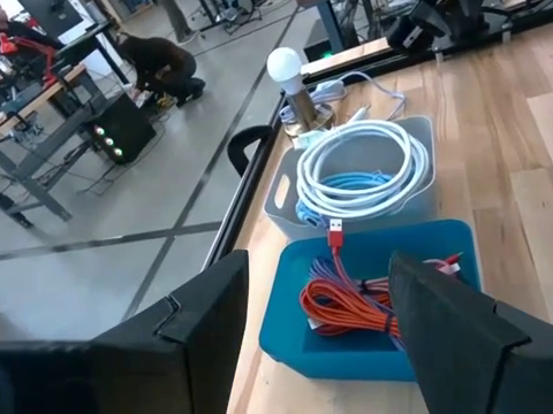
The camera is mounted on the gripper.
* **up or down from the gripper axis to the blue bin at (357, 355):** Down.
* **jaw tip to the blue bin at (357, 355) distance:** 217mm.
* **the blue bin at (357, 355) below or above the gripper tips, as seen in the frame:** Below.
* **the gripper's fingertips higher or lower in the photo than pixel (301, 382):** Higher.
